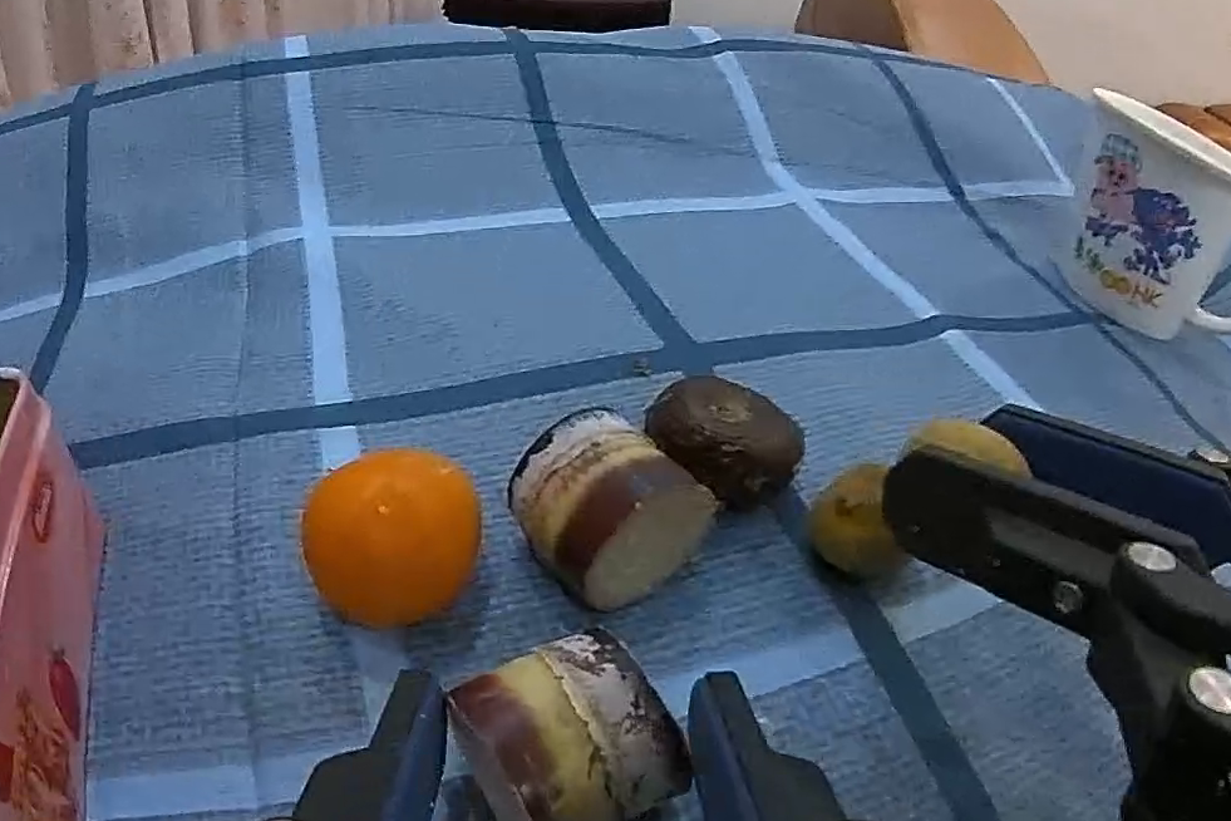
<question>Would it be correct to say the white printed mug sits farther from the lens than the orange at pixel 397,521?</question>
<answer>yes</answer>
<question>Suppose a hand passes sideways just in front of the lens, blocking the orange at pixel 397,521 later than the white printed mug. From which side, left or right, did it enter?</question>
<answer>right</answer>
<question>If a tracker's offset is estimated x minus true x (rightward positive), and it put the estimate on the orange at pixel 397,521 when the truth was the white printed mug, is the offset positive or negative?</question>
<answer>negative</answer>
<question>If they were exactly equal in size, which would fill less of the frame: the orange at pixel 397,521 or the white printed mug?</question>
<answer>the white printed mug</answer>
